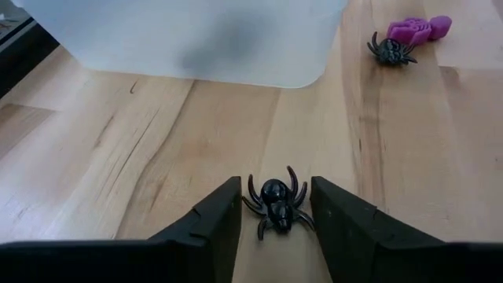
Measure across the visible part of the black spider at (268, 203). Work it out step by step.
Physical size ≈ 2.4 cm
Opposite edges: (248, 207), (304, 197)
Size in the image = √((304 - 248)² + (207 - 197)²) = 57 px
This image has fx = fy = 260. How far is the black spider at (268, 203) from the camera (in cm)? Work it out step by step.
Distance from the camera = focal length × physical size / size in the image = 260 × 2.4 / 57 = 10.9 cm
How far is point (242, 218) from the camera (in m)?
0.107
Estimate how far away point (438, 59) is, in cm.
14.9
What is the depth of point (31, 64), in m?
0.183
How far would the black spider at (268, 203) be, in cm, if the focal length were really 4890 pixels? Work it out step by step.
Distance from the camera = focal length × physical size / size in the image = 4890 × 2.4 / 57 = 205.9 cm
